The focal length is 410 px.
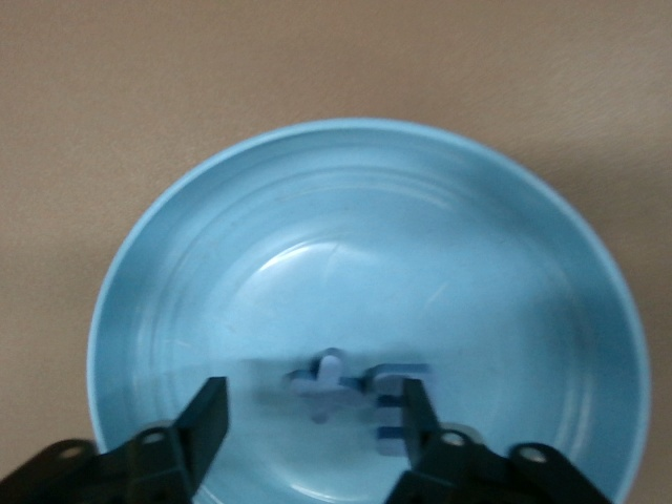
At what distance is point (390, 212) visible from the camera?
0.156m

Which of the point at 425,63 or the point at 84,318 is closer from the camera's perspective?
the point at 425,63

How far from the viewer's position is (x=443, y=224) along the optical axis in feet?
0.506

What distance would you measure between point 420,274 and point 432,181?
0.037 metres

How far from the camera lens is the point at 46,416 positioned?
0.188 meters

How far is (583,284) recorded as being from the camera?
13.8 cm

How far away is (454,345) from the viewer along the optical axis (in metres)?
0.163

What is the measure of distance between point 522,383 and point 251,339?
0.111 m

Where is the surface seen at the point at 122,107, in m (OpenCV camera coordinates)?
(-0.087, -0.060, 0.162)

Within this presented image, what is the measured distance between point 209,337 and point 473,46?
0.154 metres

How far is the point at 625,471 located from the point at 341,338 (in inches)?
4.28

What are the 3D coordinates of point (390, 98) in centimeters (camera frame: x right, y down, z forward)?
(1.9, -6.0, 15.4)

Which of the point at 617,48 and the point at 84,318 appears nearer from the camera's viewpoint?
the point at 617,48

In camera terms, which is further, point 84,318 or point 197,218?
point 84,318

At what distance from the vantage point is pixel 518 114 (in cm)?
15.1

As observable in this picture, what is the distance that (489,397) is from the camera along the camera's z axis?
16.4 centimetres

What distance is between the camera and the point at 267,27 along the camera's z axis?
153mm

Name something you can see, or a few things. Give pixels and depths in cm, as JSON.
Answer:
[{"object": "blue plate", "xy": [368, 126], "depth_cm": 12.9}]
